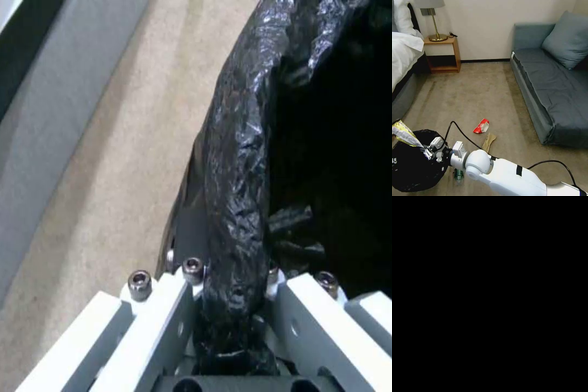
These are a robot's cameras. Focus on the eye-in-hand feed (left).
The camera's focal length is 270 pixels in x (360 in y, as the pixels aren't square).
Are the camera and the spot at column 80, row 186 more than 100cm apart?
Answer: nope
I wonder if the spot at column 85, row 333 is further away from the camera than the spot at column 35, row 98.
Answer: nope
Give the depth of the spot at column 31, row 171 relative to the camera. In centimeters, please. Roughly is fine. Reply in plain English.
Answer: The camera's distance to the spot at column 31, row 171 comes out to 50cm.
